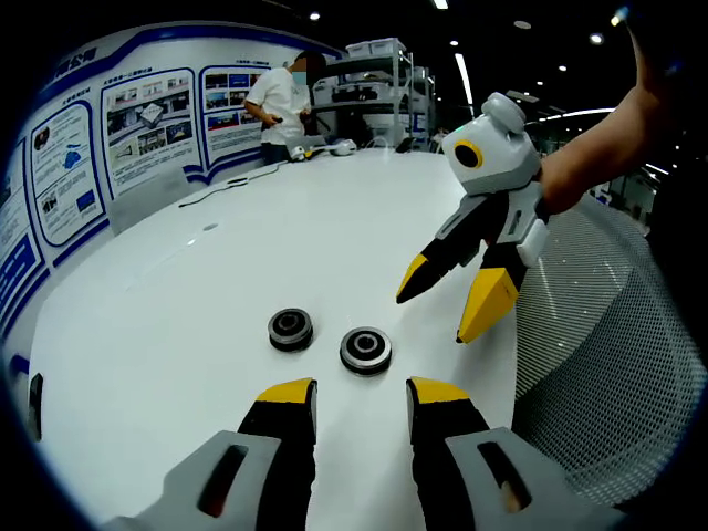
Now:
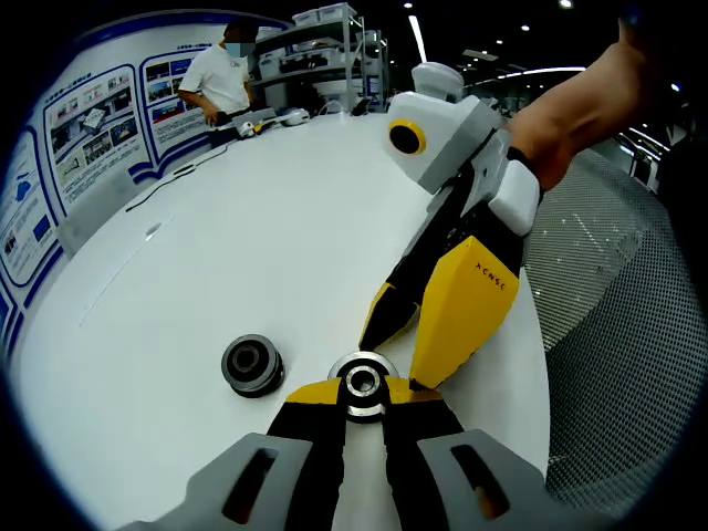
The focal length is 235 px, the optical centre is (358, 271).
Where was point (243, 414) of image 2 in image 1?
[275, 362]
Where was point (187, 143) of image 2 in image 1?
[238, 155]
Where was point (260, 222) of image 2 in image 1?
[308, 237]
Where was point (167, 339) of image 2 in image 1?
[220, 307]
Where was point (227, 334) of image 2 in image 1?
[273, 309]
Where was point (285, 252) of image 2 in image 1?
[326, 261]
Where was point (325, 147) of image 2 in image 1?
[368, 181]
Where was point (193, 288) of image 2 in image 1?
[247, 275]
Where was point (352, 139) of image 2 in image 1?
[393, 176]
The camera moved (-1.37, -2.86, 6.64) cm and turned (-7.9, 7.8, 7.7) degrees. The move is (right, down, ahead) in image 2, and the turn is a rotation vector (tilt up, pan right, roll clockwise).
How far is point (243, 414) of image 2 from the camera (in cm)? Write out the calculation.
Match in image 1: (275, 362)
Lens distortion: too large to triangulate
Estimated depth ≈ 12.0 cm
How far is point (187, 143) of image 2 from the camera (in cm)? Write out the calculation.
Match in image 1: (238, 155)
Lens distortion: too large to triangulate
Estimated depth ≈ 160.7 cm
